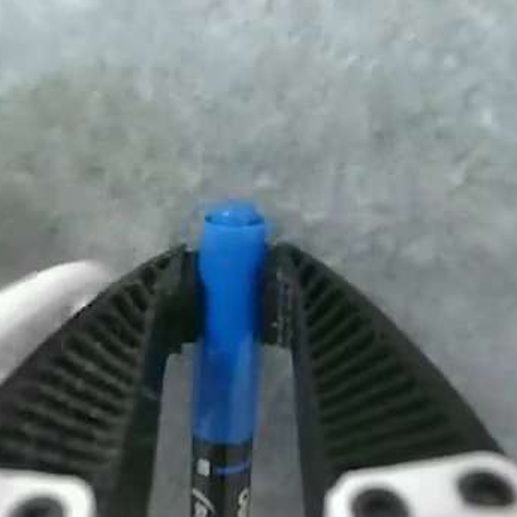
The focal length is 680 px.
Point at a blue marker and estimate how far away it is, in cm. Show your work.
Position in the image: (232, 253)
Edges: (194, 372), (257, 375)
Size in pixels = sqrt((257 - 194)^2 + (375 - 372)^2) = 63 px
Actual size ≈ 1.1 cm
Depth = focal length * actual size / size in pixels = 680 * 1.1 / 63 = 11.9 cm
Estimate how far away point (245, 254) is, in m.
0.12
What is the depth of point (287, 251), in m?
0.12
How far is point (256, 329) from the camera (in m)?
0.12
